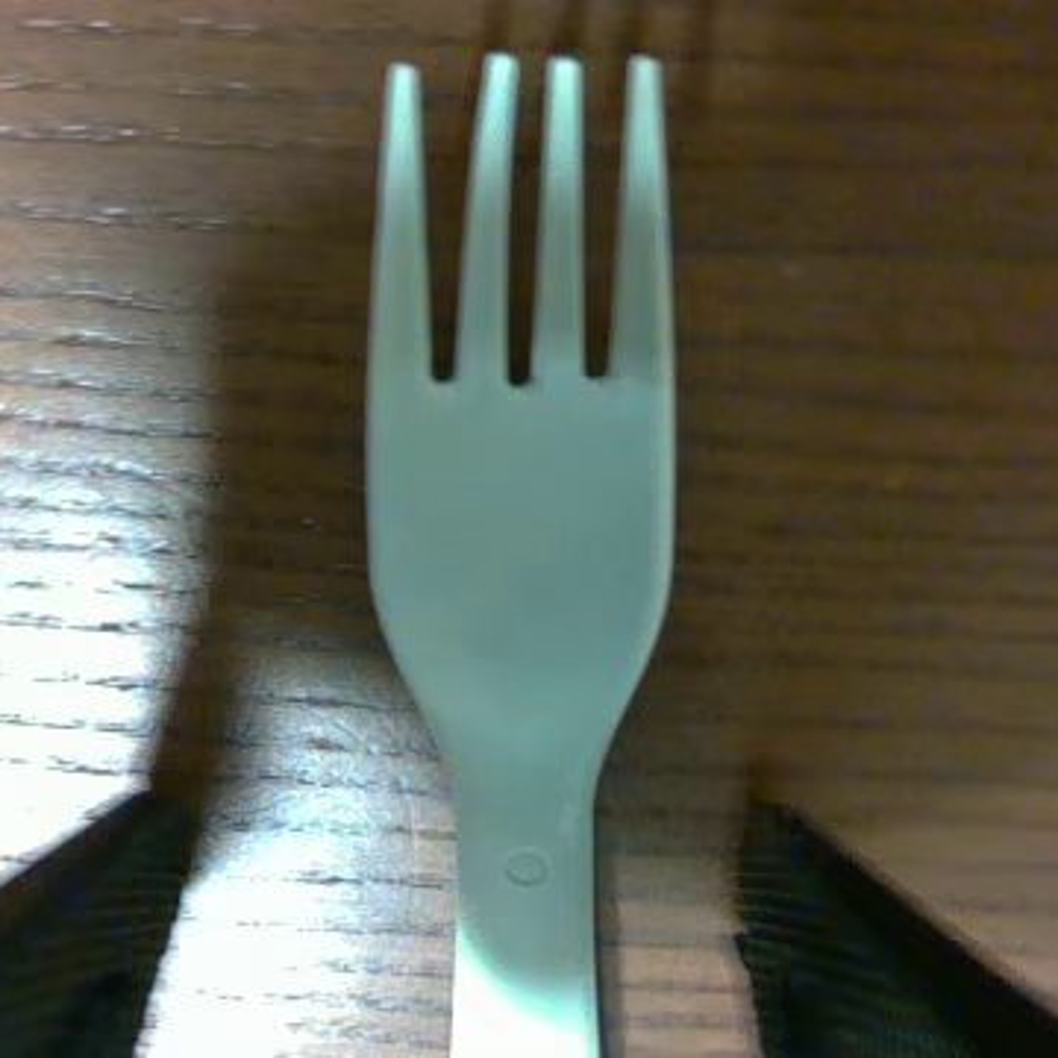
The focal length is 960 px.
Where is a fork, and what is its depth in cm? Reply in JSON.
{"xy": [515, 471], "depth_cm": 8.1}
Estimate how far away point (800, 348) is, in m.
0.081
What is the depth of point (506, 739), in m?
0.088
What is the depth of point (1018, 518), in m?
0.086
